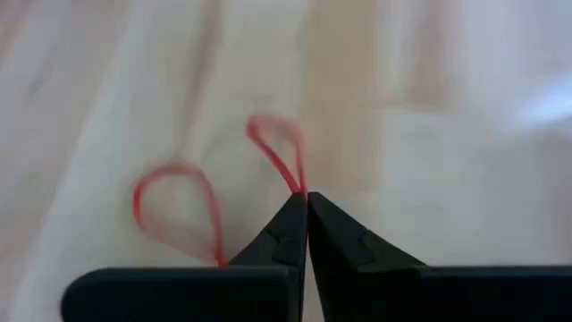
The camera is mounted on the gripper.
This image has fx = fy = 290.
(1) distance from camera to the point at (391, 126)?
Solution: approx. 14.1 cm
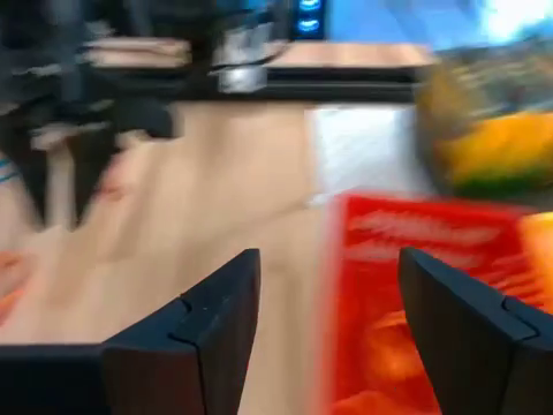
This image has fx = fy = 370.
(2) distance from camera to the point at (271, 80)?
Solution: approx. 59.2 cm
